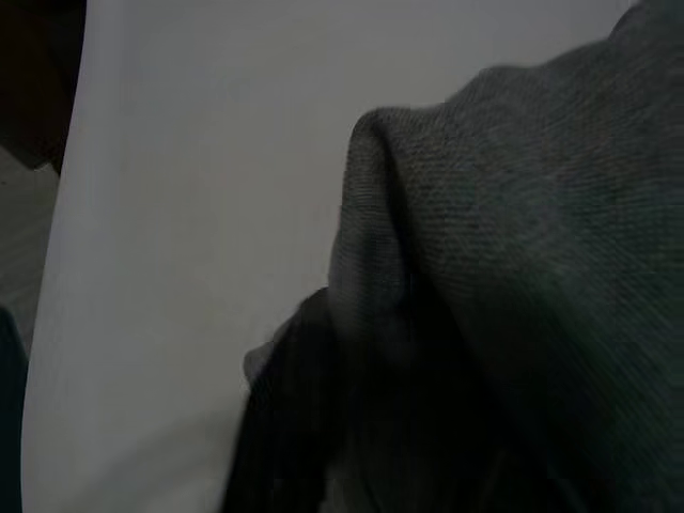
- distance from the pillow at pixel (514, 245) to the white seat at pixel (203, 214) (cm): 16.2
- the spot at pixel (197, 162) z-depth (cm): 20.1
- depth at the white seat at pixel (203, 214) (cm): 19.4
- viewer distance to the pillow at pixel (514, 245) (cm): 6.0
